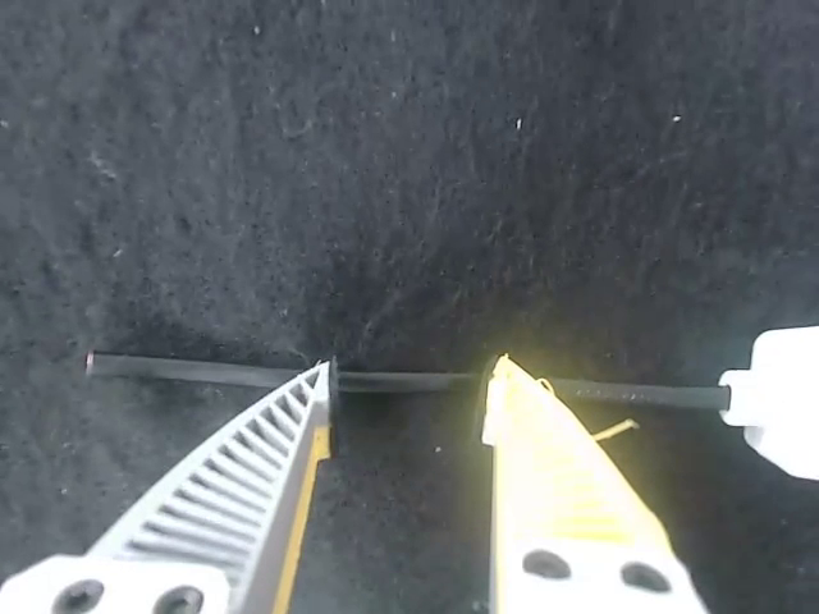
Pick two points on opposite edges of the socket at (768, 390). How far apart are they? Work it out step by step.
True span ≈ 2.7 cm
Edges: (768, 330), (768, 461)
Span in pixels = 461 − 330 = 131 px
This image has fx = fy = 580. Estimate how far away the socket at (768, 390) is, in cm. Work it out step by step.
Depth = focal length × true span ÷ span in pixels = 580 × 2.7 ÷ 131 = 12.0 cm
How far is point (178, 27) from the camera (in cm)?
11.2
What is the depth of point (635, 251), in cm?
12.1
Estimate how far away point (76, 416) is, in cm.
12.1
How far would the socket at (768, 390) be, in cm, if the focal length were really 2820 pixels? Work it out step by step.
Depth = focal length × true span ÷ span in pixels = 2820 × 2.7 ÷ 131 = 58.1 cm
